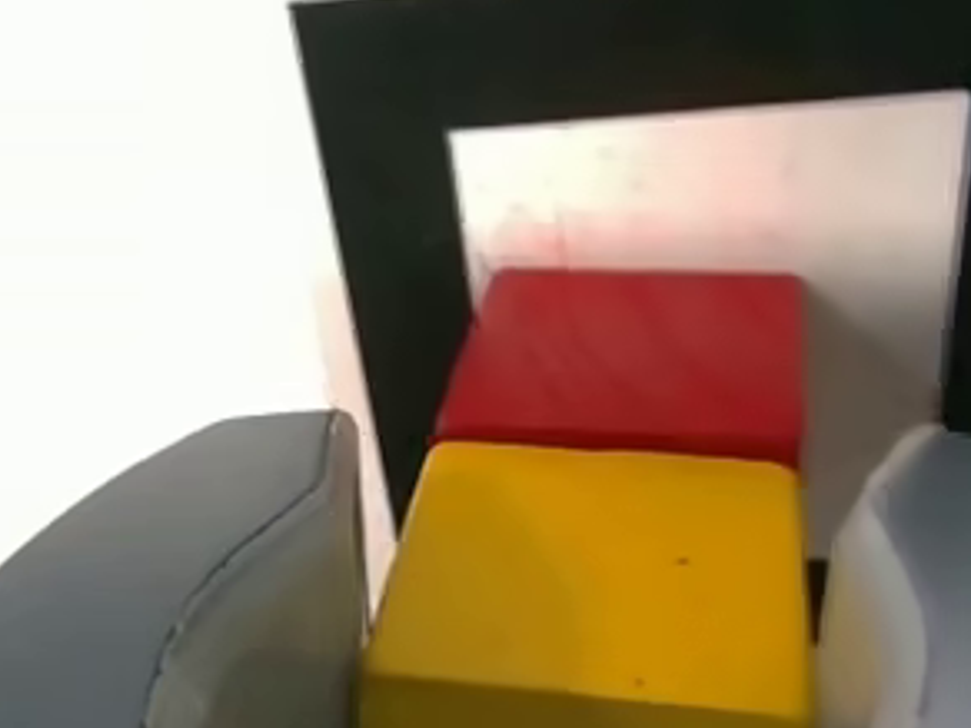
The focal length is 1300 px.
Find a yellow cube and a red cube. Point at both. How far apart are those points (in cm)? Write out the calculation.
Yellow cube: pixel (590, 693), depth ≈ 11.1 cm
Red cube: pixel (626, 360), depth ≈ 15.1 cm
Difference in the image plane ≈ 3.6 cm
Depth difference = 15.1 - 11.1 = 4.0 cm
Total distance = sqrt(difference in the image plane^2 + depth difference^2) = sqrt(3.6^2 + 4.0^2) = 5.4 cm
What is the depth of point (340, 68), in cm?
16.4
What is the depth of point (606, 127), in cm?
16.1
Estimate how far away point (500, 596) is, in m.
0.12
